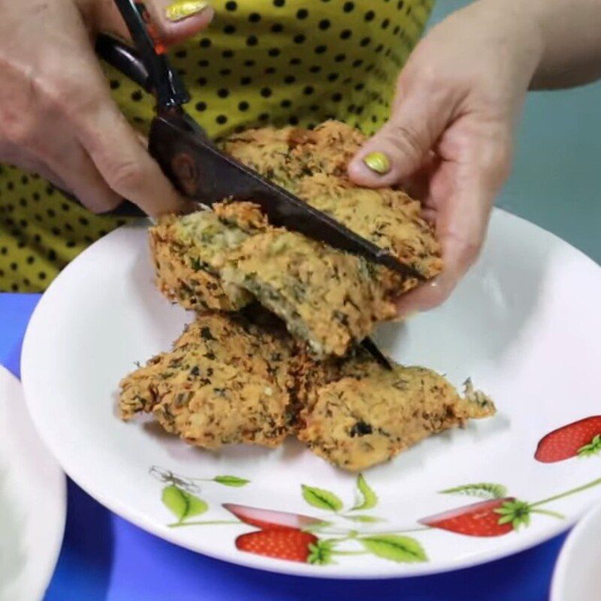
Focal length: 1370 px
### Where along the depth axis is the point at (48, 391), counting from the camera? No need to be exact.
525 mm

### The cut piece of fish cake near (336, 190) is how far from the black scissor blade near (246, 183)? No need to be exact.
45 mm

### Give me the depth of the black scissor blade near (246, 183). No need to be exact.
536 mm

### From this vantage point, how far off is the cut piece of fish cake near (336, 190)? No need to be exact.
563 mm

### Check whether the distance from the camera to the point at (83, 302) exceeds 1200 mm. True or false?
False

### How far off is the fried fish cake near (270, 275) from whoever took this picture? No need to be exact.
527 mm

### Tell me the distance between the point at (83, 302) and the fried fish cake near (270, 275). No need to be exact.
94 mm

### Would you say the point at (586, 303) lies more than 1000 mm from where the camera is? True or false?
False

